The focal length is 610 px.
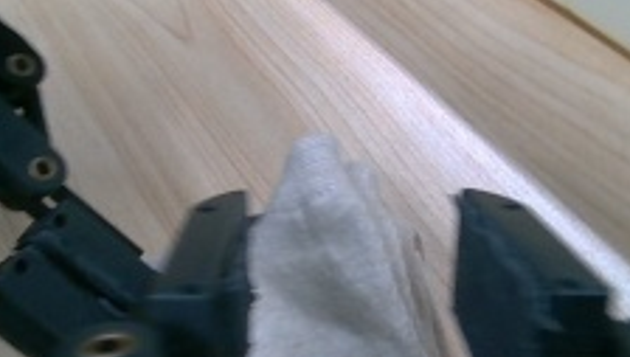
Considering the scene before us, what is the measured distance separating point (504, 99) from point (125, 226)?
0.116 m

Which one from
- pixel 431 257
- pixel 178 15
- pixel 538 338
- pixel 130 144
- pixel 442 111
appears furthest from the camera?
pixel 178 15

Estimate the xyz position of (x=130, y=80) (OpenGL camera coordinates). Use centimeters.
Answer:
(-6.4, 3.4, -21.2)

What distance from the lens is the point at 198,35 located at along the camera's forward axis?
214 mm

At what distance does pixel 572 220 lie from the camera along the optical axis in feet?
0.496

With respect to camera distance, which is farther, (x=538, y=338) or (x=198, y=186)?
(x=198, y=186)

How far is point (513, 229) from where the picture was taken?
83 millimetres

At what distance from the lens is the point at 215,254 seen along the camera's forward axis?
77mm

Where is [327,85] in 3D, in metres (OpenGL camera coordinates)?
(0.004, 0.028, -0.189)

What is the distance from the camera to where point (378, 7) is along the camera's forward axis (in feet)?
0.656

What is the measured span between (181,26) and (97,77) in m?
0.035

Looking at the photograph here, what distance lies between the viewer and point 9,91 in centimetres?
12.6

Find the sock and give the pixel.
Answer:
(336, 293)

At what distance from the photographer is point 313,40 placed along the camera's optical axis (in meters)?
0.200

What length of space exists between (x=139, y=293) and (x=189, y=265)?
0.061 m

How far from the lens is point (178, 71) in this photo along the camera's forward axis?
0.208 meters

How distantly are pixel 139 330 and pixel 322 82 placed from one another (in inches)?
5.28

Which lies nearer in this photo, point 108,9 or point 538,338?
point 538,338
